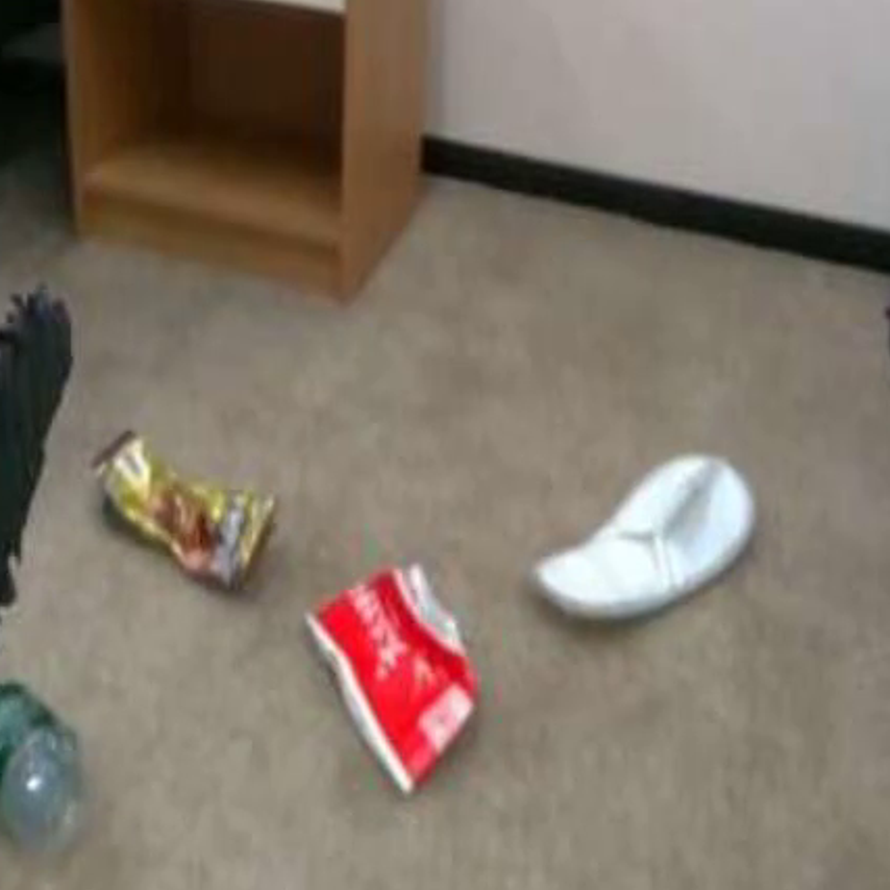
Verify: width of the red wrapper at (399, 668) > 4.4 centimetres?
Yes
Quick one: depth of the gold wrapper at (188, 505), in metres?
It's about 0.922 metres away.
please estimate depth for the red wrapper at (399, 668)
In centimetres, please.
78.9 centimetres, roughly.
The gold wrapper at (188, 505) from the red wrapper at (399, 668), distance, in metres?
Somewhere around 0.248 metres.
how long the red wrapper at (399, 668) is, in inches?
That's around 5.8 inches.
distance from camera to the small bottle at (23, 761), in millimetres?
I'd say 660 millimetres.
